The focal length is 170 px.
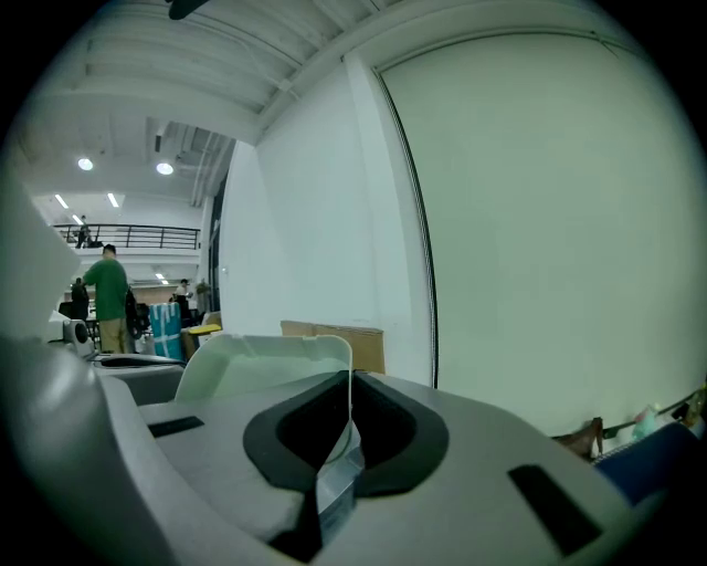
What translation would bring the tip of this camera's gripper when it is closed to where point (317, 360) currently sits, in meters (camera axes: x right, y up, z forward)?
(-0.022, -0.010, 0.022)

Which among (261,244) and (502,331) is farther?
(261,244)

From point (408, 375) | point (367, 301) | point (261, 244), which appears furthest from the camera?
point (261, 244)

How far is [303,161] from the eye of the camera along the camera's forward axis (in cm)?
79.0

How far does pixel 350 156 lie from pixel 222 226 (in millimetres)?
2296

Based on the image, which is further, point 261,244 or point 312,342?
point 261,244

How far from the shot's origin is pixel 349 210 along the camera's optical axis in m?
0.596

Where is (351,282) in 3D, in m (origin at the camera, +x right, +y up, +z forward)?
(-0.002, 0.008, 0.590)

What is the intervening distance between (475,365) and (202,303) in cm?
540.4

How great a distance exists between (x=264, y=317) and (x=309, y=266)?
1.916ft

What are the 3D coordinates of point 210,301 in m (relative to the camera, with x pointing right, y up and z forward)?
(-3.841, -0.448, 3.682)

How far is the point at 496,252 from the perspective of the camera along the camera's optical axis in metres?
0.471

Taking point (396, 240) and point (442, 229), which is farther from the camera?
point (442, 229)

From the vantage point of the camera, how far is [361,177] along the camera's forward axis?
22.10 inches

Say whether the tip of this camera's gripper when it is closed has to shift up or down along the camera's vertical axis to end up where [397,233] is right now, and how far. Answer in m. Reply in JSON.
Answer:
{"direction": "up", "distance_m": 0.199}

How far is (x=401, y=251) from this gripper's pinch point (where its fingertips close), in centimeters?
39.8

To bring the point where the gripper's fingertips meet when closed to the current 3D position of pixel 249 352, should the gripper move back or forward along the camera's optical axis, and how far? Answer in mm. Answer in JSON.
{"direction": "forward", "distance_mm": 23}

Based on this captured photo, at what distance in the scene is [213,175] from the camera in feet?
12.368

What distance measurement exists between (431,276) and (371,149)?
523mm

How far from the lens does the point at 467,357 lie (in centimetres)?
52.0

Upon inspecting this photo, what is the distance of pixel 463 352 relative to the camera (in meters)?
0.532

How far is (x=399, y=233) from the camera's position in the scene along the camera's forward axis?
0.451 meters

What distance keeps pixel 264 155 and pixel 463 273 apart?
5.726ft

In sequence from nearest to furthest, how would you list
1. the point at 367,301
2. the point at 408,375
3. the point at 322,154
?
the point at 408,375, the point at 367,301, the point at 322,154

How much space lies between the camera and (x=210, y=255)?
3953 millimetres

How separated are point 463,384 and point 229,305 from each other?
2.147 m

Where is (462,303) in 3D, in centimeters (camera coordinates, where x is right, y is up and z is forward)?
(40.3, -6.9, 54.4)
